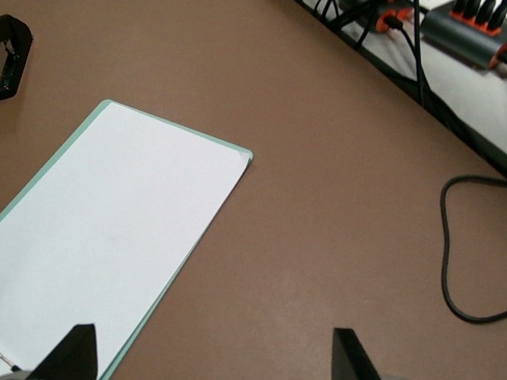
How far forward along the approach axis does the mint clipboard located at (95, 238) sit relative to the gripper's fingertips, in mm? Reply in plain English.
Still 236 millimeters.

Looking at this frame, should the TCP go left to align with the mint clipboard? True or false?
true

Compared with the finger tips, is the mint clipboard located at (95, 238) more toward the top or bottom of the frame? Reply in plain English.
The mint clipboard located at (95, 238) is nearer the top of the frame than the finger tips.

